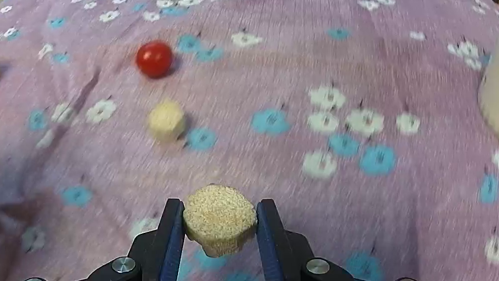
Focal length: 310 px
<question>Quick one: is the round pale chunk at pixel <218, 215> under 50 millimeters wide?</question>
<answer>Yep</answer>
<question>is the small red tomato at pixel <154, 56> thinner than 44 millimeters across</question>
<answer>Yep</answer>
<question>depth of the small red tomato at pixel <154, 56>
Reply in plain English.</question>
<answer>I'd say 231 millimeters.</answer>
